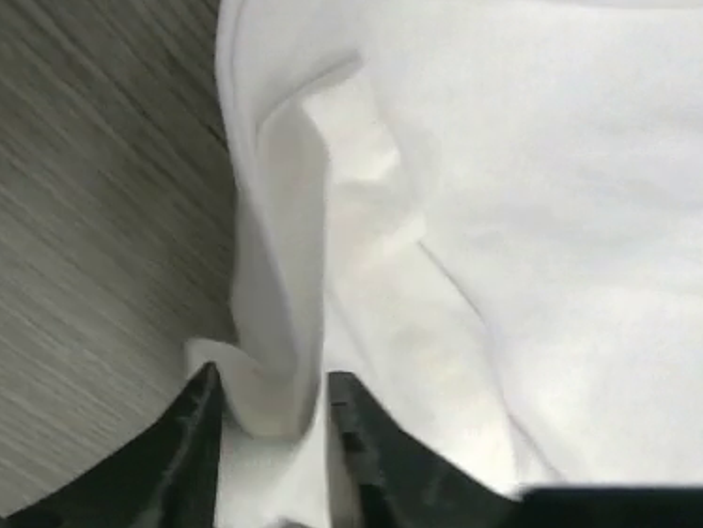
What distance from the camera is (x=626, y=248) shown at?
267 mm

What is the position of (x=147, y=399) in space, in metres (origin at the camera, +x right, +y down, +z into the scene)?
(-0.063, 0.042, 0.221)

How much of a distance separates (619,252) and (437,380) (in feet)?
0.256

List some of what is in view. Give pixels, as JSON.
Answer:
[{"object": "cloth", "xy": [275, 386]}]

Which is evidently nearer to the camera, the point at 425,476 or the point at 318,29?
the point at 425,476

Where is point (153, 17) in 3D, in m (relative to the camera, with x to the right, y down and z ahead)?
(-0.047, -0.058, 0.174)

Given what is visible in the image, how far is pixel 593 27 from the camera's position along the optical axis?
0.718 feet

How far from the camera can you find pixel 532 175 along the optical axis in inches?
9.17

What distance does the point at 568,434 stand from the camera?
30.6 cm

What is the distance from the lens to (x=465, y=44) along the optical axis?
0.679ft

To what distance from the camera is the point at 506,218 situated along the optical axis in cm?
23.8

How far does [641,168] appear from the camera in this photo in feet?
0.819

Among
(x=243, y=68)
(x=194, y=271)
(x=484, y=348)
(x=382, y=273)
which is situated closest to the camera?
(x=243, y=68)

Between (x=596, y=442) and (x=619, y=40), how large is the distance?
0.170 meters

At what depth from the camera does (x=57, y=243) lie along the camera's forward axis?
7.41 inches

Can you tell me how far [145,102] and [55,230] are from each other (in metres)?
0.041

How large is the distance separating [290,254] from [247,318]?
0.025 m

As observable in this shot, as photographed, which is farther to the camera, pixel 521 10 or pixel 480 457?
pixel 480 457
